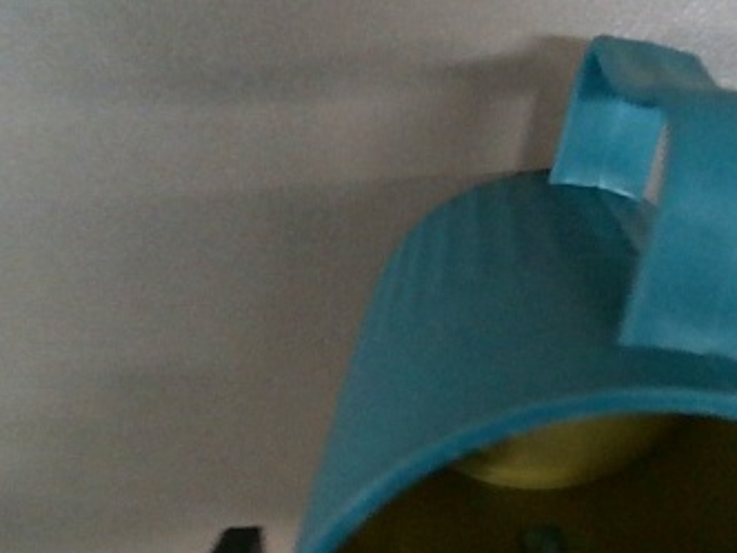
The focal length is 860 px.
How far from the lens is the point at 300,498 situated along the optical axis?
207 mm

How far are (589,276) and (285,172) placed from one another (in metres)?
0.081

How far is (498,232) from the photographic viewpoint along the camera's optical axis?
5.53 inches

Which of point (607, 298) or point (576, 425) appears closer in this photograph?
point (607, 298)

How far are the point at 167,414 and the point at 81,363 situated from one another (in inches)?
0.87

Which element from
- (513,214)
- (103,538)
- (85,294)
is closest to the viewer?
(513,214)

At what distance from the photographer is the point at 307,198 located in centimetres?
17.9

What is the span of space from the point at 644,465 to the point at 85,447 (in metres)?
0.127

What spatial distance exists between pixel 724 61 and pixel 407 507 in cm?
10.6

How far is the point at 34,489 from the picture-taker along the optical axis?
0.698 ft

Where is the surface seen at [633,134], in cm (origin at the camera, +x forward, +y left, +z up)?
(16.0, -5.1, 2.7)

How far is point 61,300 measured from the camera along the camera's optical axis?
19.3cm

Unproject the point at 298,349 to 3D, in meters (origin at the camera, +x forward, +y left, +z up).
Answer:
(0.192, 0.015, -0.016)

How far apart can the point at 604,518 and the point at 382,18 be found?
0.358ft

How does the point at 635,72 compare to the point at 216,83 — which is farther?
the point at 216,83

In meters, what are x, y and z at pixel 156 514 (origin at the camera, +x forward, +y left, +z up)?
(0.212, 0.050, -0.057)

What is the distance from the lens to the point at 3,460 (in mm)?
211

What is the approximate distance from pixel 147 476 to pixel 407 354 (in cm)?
11.4

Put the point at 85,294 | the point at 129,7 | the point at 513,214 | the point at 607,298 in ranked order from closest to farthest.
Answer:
the point at 607,298 → the point at 513,214 → the point at 129,7 → the point at 85,294

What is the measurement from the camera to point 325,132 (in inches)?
6.82

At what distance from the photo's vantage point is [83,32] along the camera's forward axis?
6.74 inches

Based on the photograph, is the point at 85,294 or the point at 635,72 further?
the point at 85,294

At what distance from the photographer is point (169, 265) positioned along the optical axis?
18.8 cm
